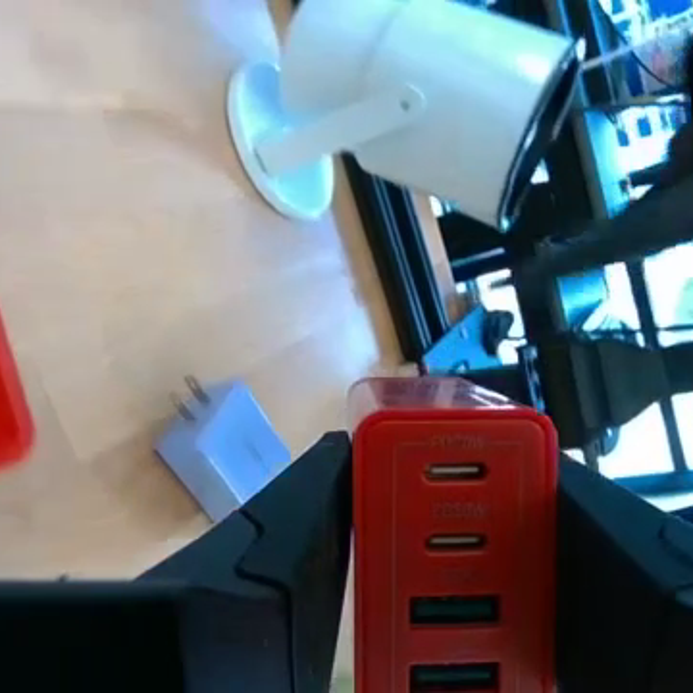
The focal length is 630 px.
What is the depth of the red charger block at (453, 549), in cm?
8.5
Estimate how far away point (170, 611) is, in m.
0.035
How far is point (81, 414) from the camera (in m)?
0.246
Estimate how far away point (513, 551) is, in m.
0.082
